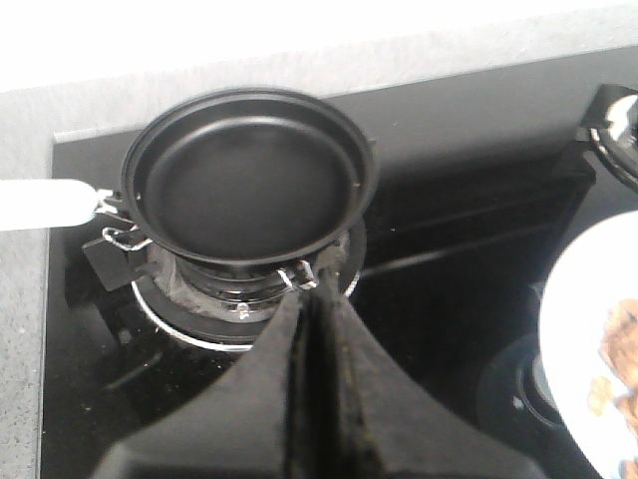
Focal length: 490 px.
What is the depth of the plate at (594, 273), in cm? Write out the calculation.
True size ~ 12.8 cm
Opposite edges: (588, 230), (588, 459)
Size in pixels = 459 - 230 = 229 px
Depth = focal length * true size / size in pixels = 490 * 12.8 / 229 = 27.4 cm
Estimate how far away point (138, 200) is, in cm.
31.1
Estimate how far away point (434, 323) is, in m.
0.35
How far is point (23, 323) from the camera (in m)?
0.34
